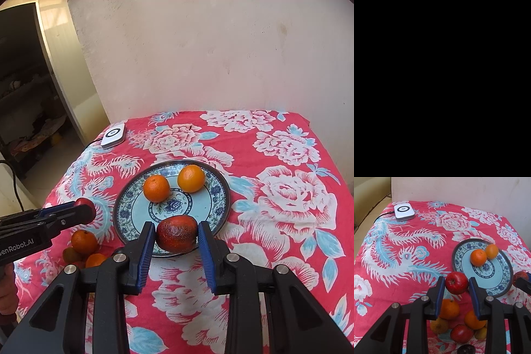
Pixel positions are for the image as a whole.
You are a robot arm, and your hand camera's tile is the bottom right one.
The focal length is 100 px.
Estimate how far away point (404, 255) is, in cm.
18.0
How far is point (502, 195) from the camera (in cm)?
36.3
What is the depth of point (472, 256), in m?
0.19
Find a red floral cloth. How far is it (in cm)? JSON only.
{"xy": [403, 248], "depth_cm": 19.2}
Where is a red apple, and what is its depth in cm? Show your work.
Location: (457, 283)
Edges: (456, 271), (456, 295)
Apparent size = 295 − 271 = 24 px
True size ≈ 2.9 cm
Distance from the camera = focal length × true size / apparent size = 100 × 2.9 / 24 = 12.1 cm
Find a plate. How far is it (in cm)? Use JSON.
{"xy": [499, 283], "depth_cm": 19.2}
